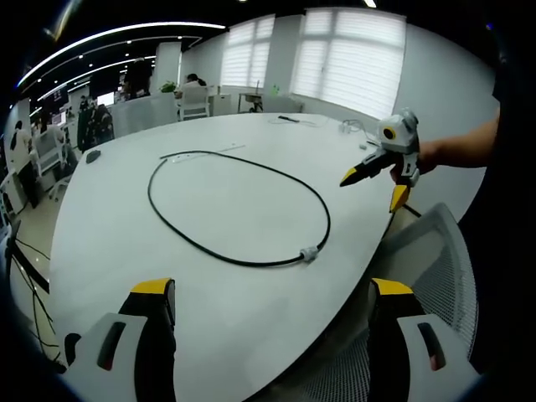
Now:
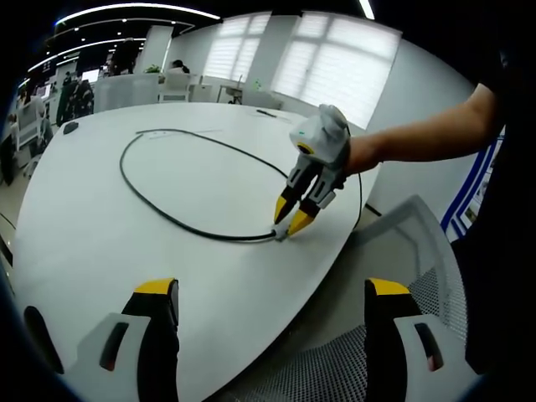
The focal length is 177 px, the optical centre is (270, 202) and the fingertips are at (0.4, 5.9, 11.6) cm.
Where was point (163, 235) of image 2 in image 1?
[196, 265]
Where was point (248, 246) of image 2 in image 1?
[277, 271]
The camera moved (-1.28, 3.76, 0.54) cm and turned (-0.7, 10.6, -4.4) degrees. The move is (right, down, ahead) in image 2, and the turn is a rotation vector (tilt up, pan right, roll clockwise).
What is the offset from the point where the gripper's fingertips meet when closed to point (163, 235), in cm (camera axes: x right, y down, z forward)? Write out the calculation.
Match in image 1: (196, 265)
Lens distortion: too large to triangulate
Estimated depth ≈ 21.9 cm
Right of the camera ≈ -15.4 cm
Down from the camera ≈ 4.8 cm
From the fingertips = (right, down, depth) - fingertips = (-15.4, 4.8, 21.9) - (0.4, 5.9, 11.6) = (-15.8, -1.1, 10.3) cm
Is that point where the fingertips would close? no
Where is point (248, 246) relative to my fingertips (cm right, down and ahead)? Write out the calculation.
Match in image 1: (277, 271)
Lens distortion: too large to triangulate
Estimated depth ≈ 25.9 cm
Right of the camera ≈ -3.4 cm
Down from the camera ≈ 6.6 cm
From the fingertips = (right, down, depth) - fingertips = (-3.4, 6.6, 25.9) - (0.4, 5.9, 11.6) = (-3.8, 0.7, 14.3) cm
Is that point where the fingertips would close? no
